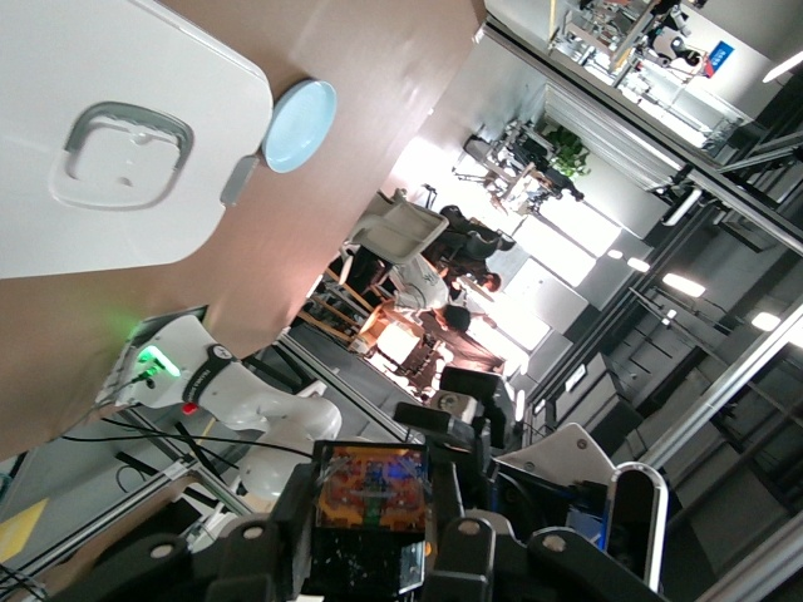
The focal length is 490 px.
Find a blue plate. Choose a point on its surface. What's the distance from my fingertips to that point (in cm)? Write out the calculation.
Where the fingertips would meet: pixel (374, 490), depth ≈ 16.4 cm
Blue plate: pixel (305, 109), depth ≈ 84.8 cm
Forward = object depth − fingertip depth = 84.8 − 16.4 = 68.4 cm
Right of the fingertips ≈ -16.5 cm
Down from the fingertips ≈ -40.7 cm
Total distance = √(forward² + right² + down²) = √(68.4² + (-16.5)² + (-40.7)²) = 81.3 cm
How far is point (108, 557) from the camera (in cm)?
146.3
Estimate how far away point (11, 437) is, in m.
0.767
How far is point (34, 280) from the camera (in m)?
0.603
